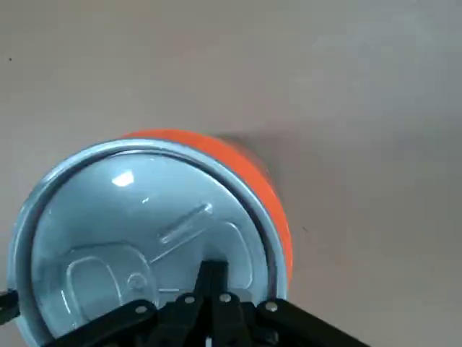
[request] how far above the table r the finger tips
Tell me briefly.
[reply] I'd estimate 8.0 inches.
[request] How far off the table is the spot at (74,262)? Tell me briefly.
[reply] Its height is 8.0 inches.
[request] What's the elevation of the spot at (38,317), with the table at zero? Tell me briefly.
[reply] Its height is 8.0 inches.
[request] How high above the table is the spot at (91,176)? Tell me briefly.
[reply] It's 8.1 inches up.
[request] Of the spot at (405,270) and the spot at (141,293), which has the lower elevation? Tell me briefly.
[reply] It's the spot at (405,270).
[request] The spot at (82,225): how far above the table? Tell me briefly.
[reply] It's 8.1 inches up.
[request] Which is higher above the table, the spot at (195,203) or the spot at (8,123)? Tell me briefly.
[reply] It's the spot at (195,203).
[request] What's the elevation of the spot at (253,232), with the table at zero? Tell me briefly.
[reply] Its height is 8.1 inches.
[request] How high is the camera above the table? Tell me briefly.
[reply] The camera is at 13.8 inches.
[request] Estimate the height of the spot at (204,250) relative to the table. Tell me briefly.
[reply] Its height is 8.1 inches.
